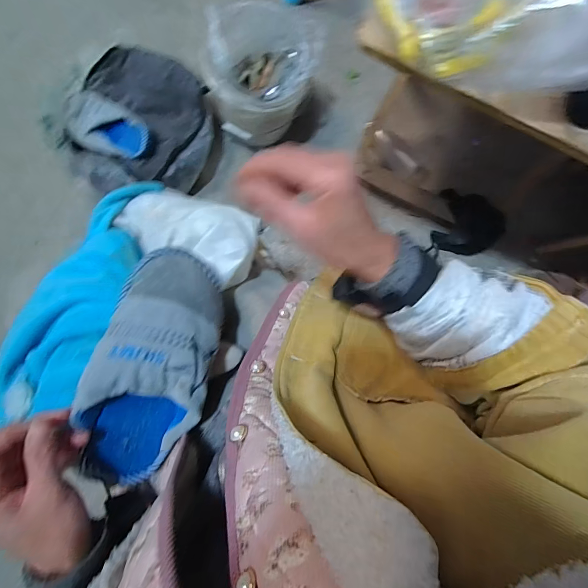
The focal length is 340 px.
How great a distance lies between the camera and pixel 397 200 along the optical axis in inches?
36.34

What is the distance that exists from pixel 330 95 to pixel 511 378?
0.930 m

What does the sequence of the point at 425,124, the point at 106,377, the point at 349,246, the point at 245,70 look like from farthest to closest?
the point at 425,124, the point at 245,70, the point at 106,377, the point at 349,246

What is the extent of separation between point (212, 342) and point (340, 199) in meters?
0.197

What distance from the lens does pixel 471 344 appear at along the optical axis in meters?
0.261

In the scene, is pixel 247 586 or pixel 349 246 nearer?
pixel 247 586

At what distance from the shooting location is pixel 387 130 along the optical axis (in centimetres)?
95.0

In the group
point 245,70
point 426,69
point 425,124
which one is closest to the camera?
point 426,69

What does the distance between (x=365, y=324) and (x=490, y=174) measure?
0.882 metres

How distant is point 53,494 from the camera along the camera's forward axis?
0.852ft

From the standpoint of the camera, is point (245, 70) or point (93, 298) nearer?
point (93, 298)

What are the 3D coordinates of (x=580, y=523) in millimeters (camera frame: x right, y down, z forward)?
(103, 83, 123)

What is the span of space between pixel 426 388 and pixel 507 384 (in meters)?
0.105

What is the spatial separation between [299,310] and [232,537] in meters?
0.247

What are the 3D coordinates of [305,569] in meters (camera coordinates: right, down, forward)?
(0.005, 0.130, 0.161)

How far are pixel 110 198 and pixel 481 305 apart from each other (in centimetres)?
45.2

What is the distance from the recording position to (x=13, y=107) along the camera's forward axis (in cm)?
93.0

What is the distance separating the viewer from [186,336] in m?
0.325

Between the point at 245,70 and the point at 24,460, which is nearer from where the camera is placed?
the point at 24,460

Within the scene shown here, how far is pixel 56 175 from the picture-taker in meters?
1.024

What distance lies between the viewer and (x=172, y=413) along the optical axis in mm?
352

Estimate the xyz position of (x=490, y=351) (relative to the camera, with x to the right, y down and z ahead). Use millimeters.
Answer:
(148, 43, 258)

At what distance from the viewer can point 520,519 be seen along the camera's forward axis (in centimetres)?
13.4
